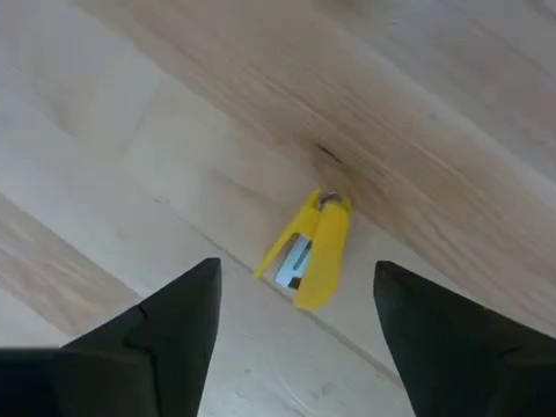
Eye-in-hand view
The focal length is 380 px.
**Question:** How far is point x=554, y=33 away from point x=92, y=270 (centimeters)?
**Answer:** About 19 cm.

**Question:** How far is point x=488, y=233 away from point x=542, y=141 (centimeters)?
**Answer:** About 3 cm.

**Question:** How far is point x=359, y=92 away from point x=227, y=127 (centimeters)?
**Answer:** About 5 cm.

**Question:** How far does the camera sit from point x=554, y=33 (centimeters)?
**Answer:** Estimated at 11 cm.

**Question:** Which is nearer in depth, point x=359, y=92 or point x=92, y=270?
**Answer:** point x=359, y=92

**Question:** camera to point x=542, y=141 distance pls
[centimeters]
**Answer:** Depth: 12 cm.

